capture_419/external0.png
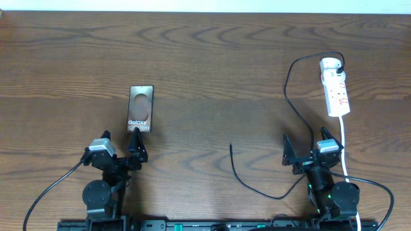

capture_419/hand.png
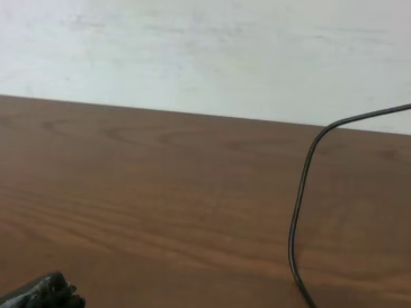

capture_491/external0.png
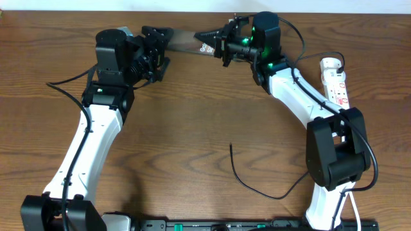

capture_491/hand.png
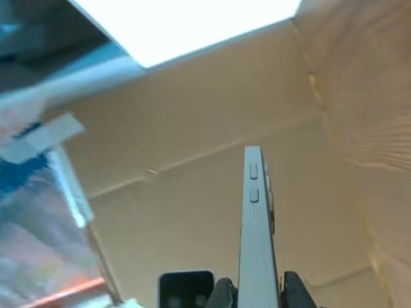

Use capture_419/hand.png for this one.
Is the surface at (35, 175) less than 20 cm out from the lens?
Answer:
No.
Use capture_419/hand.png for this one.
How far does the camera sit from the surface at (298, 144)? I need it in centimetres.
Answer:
53.1 cm.
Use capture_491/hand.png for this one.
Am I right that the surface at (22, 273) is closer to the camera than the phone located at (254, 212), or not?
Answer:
No.
